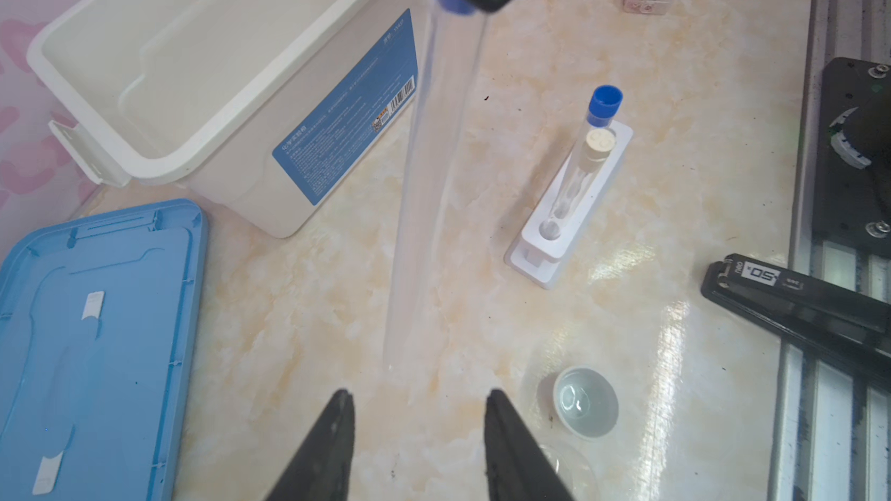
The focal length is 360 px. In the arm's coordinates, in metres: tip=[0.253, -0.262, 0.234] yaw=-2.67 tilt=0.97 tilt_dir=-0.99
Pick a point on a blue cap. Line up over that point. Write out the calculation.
Blue cap: pixel (608, 95)
Going straight down, the gripper lands at: (454, 413)
Gap right in the picture: about 0.104 m
Gap up in the picture: about 0.147 m
Picture right, in the arm's axes = (cos(yaw), sin(yaw)) = (cos(-2.67), sin(-2.67)) = (-0.891, -0.454)
Picture up, in the arm's axes = (-sin(yaw), cos(yaw)) = (0.454, -0.891)
Move = gap right * picture right + gap up * picture up = 0.104 * (-0.891, -0.454) + 0.147 * (0.454, -0.891) = (-0.026, -0.178) m
Goal = tip + move = (0.253, -0.262) + (-0.026, -0.178) = (0.227, -0.440) m
Distance to move = sqrt((-0.026)^2 + (-0.178)^2) = 0.180 m
Lined up before the move (within 0.02 m)? 0.180 >= 0.02, so no
